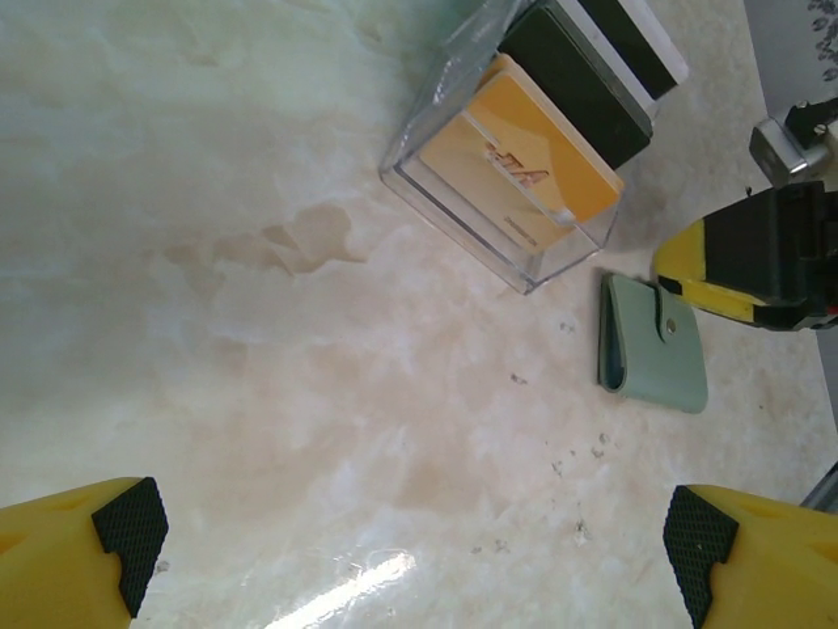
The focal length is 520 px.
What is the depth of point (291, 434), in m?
0.194
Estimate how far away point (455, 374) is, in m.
0.245
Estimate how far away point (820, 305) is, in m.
0.272
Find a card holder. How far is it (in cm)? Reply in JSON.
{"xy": [650, 341], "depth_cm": 32.2}
